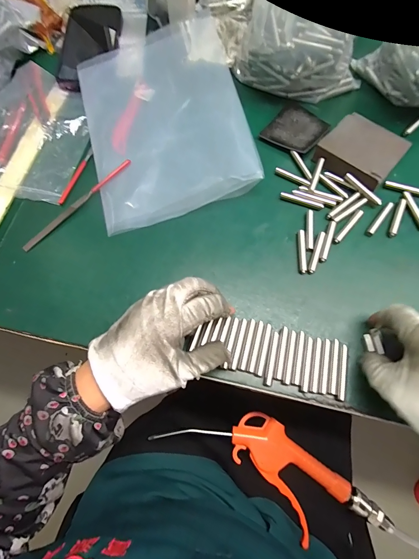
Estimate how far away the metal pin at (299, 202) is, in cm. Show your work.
Endpoints: (279, 195), (324, 207)
Real span: about 5.1 cm
Span in pixels = sqrt((324 - 279)^2 + (207 - 195)^2) = 47 px
Focal length: about 290 px
Depth = focal length * real span / span in pixels = 290 * 5.1 / 47 = 31.5 cm
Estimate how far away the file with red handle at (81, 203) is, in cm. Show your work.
Endpoints: (23, 250), (130, 159)
Real span: about 16.2 cm
Span in pixels = sqrt((130 - 23)^2 + (250 - 159)^2) = 140 px
Depth = focal length * real span / span in pixels = 290 * 16.2 / 140 = 33.6 cm
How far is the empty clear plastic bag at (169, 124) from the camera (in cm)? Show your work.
Endpoints: (132, 44), (189, 212)
Real span: about 22.0 cm
Span in pixels = sqrt((189 - 132)^2 + (212 - 44)^2) = 177 px
Depth = focal length * real span / span in pixels = 290 * 22.0 / 177 = 36.0 cm
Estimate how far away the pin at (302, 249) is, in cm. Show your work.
Endpoints: (300, 229), (303, 274)
Real span: about 4.7 cm
Span in pixels = sqrt((303 - 300)^2 + (274 - 229)^2) = 45 px
Depth = focal length * real span / span in pixels = 290 * 4.7 / 45 = 30.3 cm
